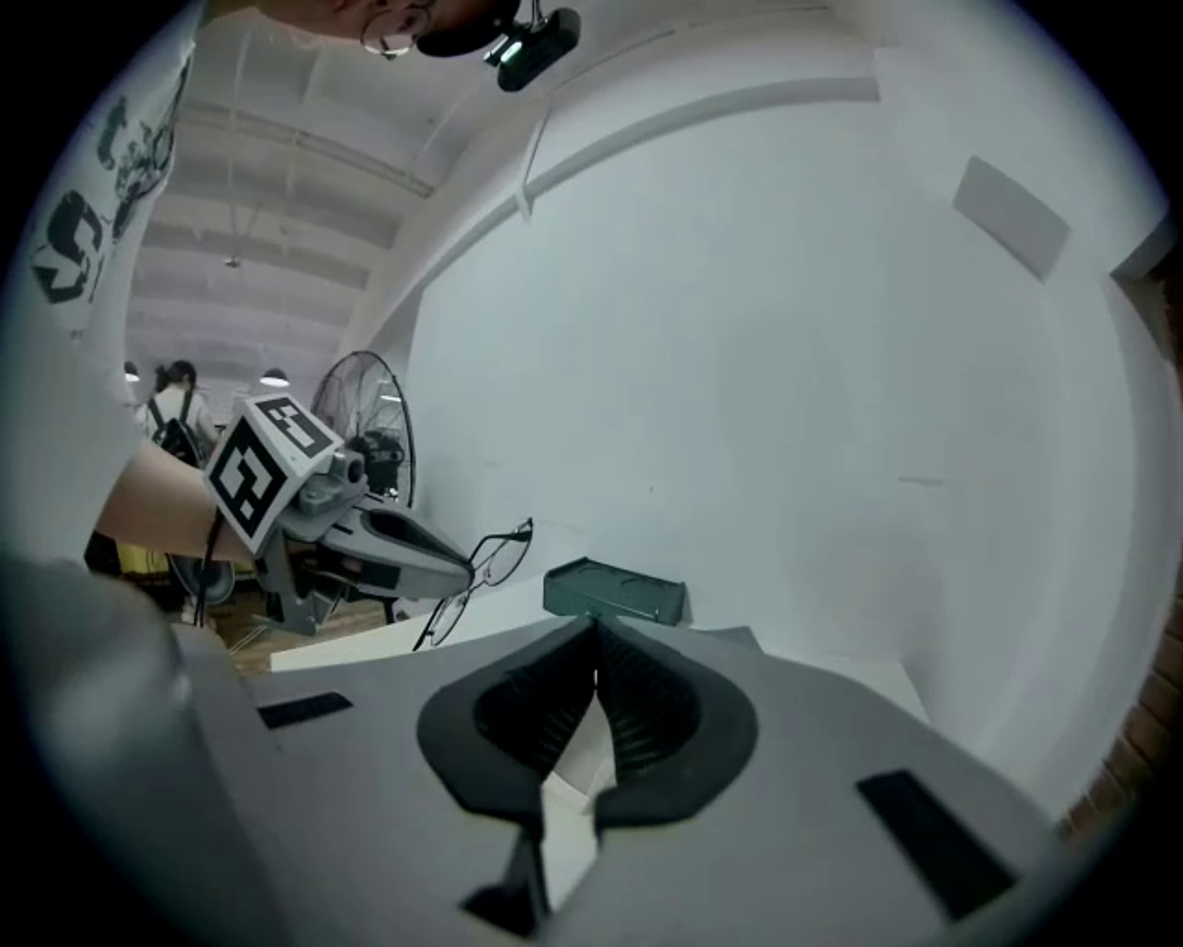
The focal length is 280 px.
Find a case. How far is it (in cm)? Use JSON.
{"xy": [614, 594], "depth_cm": 49.4}
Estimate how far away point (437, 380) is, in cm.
120.1
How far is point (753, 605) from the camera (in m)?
0.44
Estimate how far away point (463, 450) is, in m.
1.01
